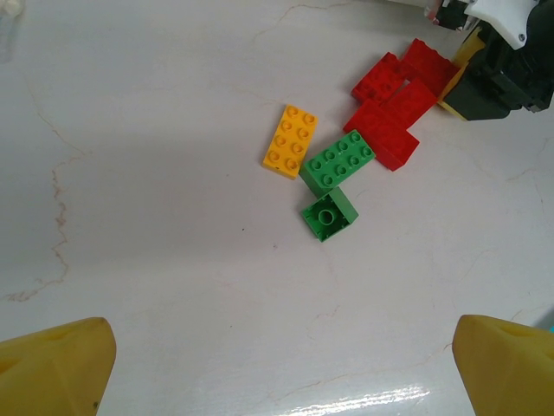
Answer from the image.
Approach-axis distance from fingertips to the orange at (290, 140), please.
22.6 centimeters
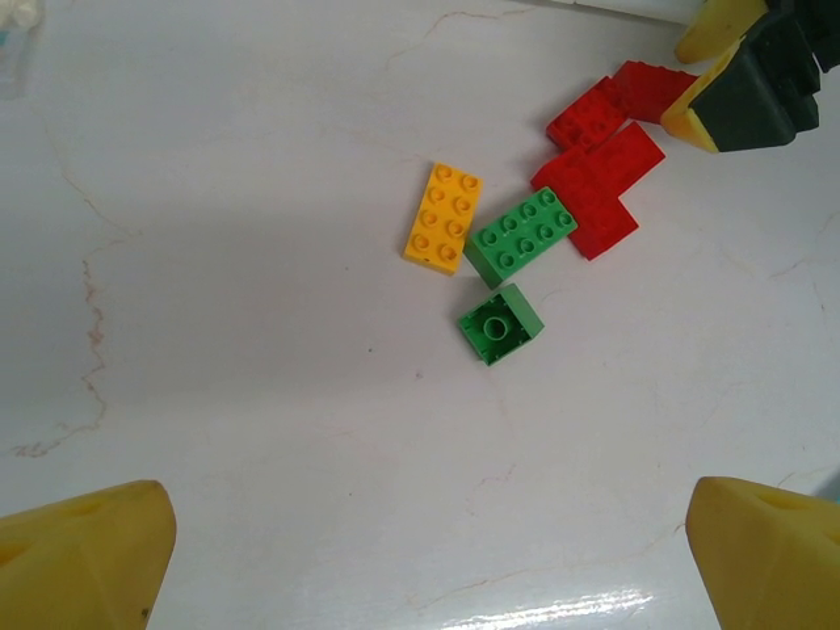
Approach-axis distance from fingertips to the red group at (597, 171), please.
25.6 centimeters
